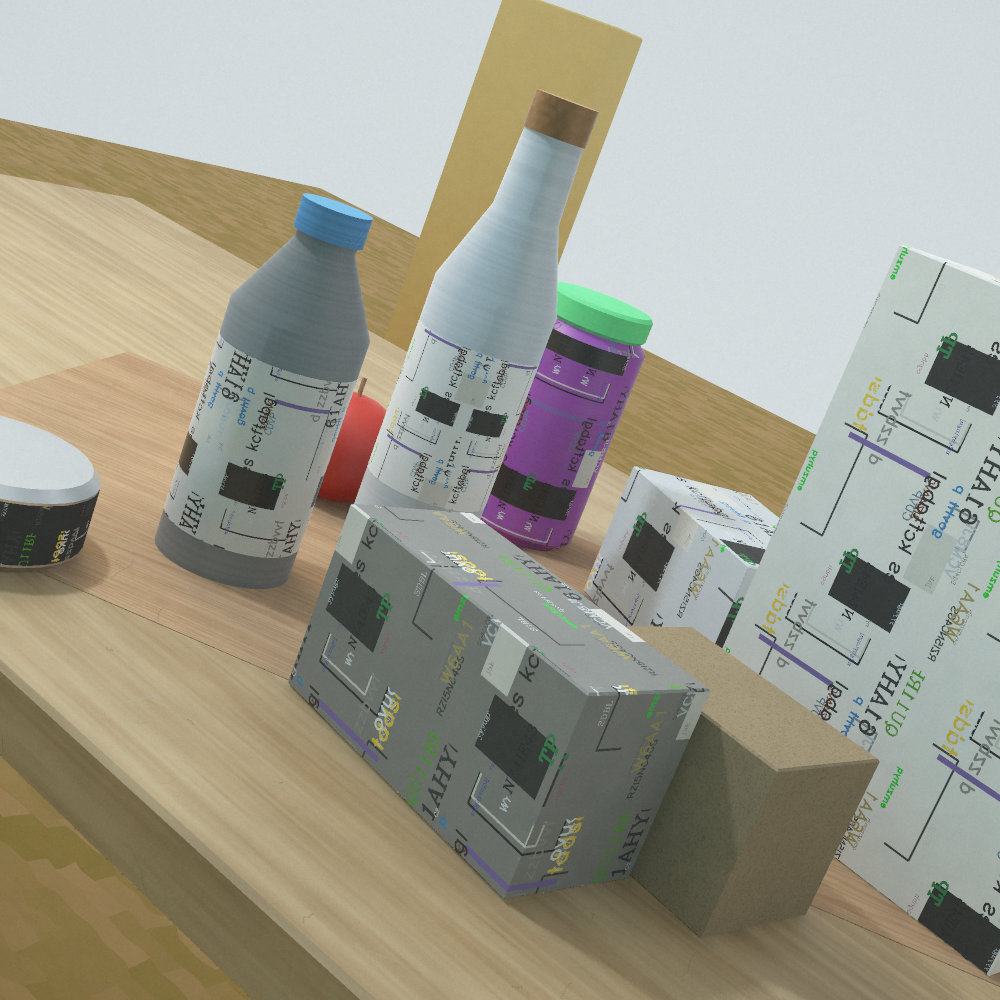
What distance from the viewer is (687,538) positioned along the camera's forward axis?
2.354 ft

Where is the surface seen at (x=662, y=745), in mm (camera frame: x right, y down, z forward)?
(53, 81, 495)

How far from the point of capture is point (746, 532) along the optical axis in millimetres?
726

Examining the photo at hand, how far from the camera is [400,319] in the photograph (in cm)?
391.3

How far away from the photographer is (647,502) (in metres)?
0.755

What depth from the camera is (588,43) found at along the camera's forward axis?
3554 mm

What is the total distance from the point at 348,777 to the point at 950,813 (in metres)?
0.225

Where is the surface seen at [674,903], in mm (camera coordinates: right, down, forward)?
(59, 136, 508)

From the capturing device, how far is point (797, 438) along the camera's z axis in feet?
17.031

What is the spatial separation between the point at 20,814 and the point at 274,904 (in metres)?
1.197

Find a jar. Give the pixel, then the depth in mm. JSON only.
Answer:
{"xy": [567, 419], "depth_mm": 799}

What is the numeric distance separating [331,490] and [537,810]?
1.066 ft

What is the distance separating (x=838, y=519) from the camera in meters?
0.603

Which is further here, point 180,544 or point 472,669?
point 180,544

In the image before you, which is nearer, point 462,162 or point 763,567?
point 763,567

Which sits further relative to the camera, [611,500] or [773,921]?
[611,500]

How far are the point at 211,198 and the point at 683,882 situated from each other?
5265mm

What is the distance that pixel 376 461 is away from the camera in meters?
0.712
